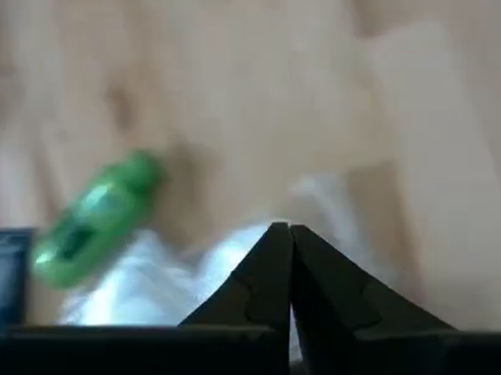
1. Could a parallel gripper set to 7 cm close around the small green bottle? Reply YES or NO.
YES.
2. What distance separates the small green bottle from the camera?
Around 24.7 cm.
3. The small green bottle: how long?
Around 10.3 cm.
